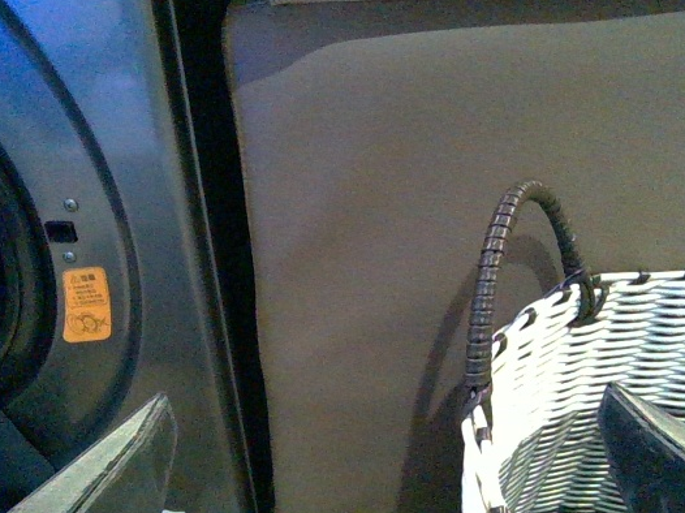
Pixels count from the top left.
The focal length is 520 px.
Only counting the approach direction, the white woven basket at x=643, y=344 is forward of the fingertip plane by 8.4 in.
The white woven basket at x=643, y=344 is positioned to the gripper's right.
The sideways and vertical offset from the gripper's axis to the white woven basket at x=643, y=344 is 8.2 in to the right and 5.7 in down.
